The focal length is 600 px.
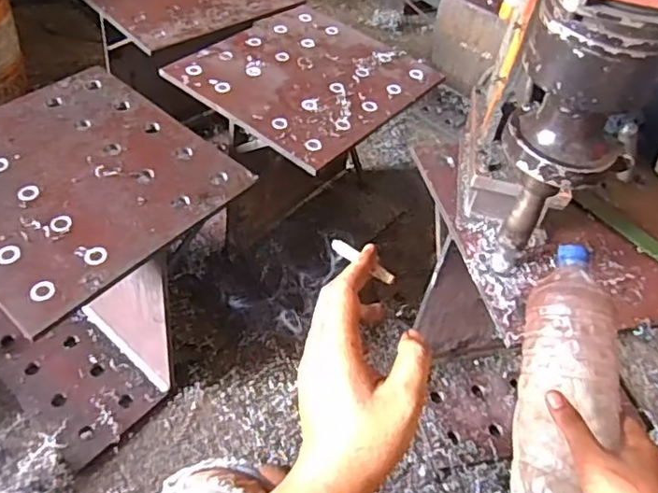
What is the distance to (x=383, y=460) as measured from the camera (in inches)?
16.02

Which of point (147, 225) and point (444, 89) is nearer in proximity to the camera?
point (147, 225)

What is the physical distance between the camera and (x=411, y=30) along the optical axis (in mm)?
2130

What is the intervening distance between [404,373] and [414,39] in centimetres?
190.6

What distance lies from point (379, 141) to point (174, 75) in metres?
0.727

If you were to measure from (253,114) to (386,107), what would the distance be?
24.3 cm

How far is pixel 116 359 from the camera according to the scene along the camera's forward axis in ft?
3.687

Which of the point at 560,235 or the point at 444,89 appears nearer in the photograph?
the point at 560,235

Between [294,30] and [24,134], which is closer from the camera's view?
[24,134]

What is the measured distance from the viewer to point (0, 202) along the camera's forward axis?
0.818 m

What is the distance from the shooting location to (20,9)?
1.899m

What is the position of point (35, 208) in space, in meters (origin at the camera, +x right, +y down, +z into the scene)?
(-0.410, -0.056, 0.819)

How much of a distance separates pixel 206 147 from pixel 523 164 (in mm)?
502

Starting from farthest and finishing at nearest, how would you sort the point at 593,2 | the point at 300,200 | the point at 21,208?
the point at 300,200, the point at 21,208, the point at 593,2

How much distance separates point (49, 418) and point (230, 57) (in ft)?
2.359

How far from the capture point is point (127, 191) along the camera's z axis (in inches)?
33.70

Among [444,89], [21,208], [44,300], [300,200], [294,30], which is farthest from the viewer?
[444,89]

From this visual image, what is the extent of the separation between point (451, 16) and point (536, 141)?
4.023 ft

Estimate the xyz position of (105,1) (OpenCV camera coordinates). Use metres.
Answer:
(-0.488, -0.535, 1.214)

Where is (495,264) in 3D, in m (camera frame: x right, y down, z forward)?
(0.232, 0.019, 0.856)

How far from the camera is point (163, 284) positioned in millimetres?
1204

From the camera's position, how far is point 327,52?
3.861 ft

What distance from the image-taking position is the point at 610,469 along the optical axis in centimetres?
54.0
